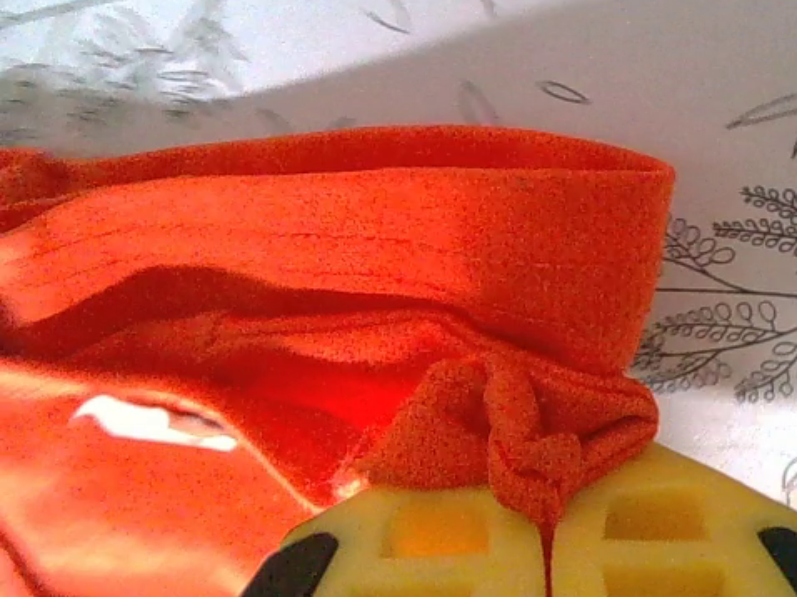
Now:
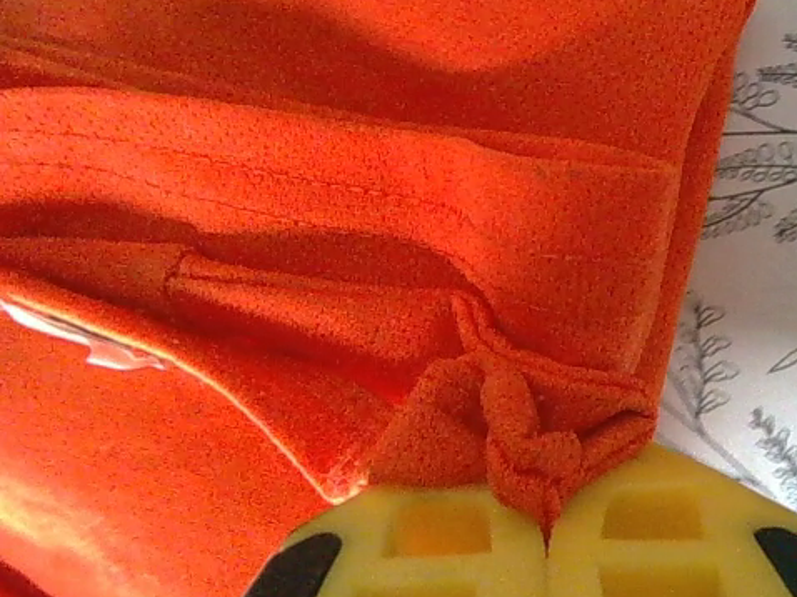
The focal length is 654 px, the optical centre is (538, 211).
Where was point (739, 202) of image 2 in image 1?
[695, 360]
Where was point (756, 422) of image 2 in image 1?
hidden
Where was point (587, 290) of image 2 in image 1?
moved
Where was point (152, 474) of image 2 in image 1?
out of view
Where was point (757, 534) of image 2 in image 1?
on the gripper
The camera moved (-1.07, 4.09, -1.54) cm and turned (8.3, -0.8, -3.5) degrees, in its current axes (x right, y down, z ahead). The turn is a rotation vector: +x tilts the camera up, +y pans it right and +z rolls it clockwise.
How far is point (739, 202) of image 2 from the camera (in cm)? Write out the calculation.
Same point in image 1: (695, 360)
Lens distortion: small
With the camera's turn undone = (695, 360) rotated by (-8.3, 0.8, 3.5) degrees = (699, 475)
Shift in y = 475 - 202 = 273 px
Pixels from centre = 475 - 211 = 264 px
Depth = (focal length · move down - pixels from centre · move ahead) / shift = (654 · 4.09 - 264 · (-1.54)) / 273 = (2674.86 - (-406.56)) / 273 = 3081.42 / 273 = 11.3 cm
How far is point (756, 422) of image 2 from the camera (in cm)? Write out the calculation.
Same point in image 1: hidden, so can't triangulate
Estimated depth ≈ 11.6 cm
